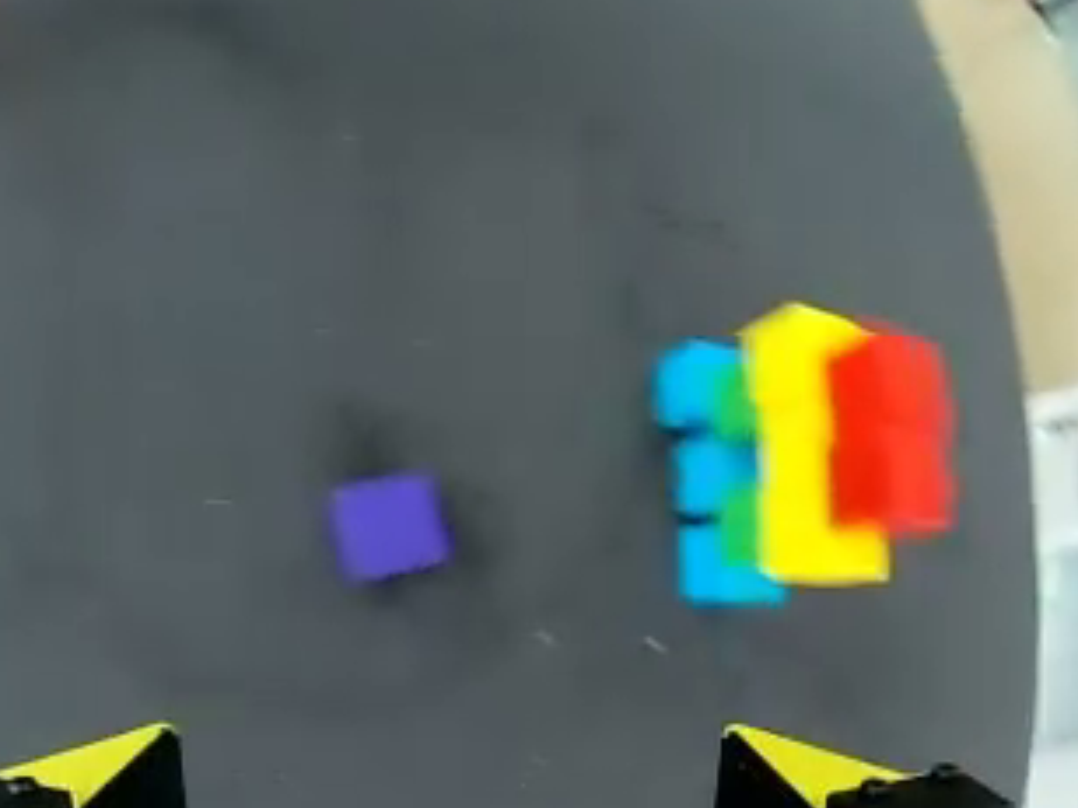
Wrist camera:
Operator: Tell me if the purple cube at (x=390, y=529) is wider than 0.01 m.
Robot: Yes
